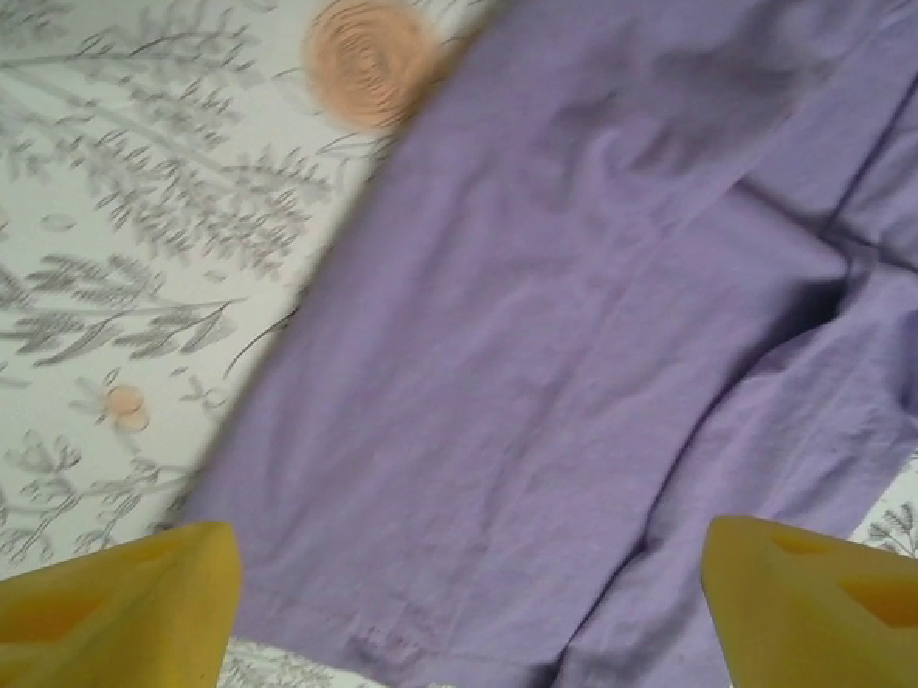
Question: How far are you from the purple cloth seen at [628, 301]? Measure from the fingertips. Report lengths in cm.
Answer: approx. 15.8 cm

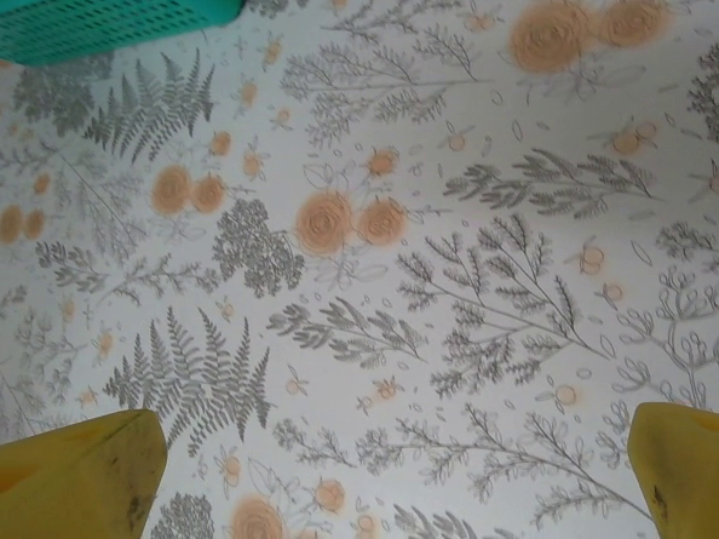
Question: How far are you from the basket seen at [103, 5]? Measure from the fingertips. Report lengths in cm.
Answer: approx. 38.2 cm

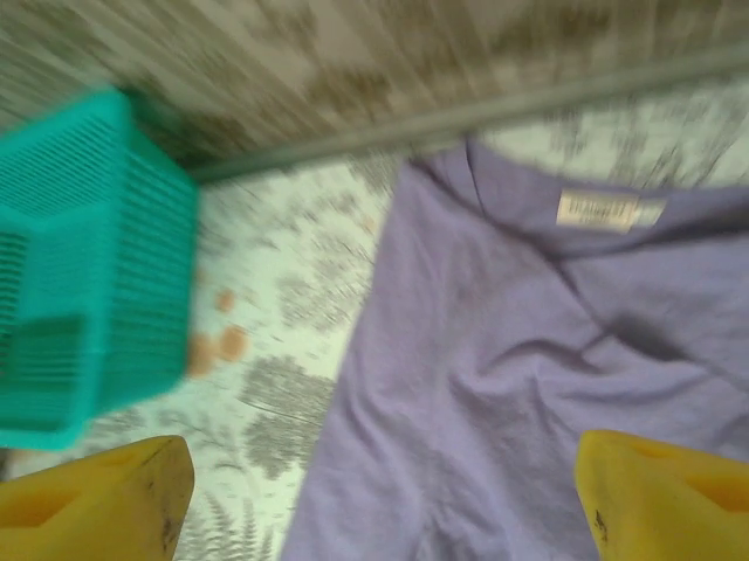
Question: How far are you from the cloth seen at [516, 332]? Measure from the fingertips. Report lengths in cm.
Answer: approx. 19.7 cm

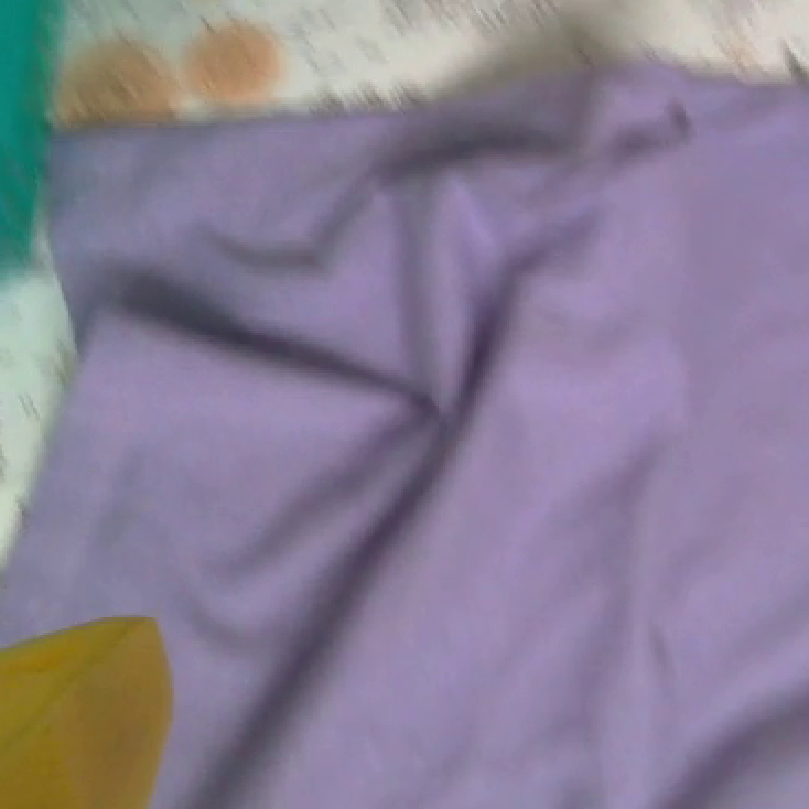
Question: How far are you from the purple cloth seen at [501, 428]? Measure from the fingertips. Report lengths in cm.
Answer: approx. 19.8 cm

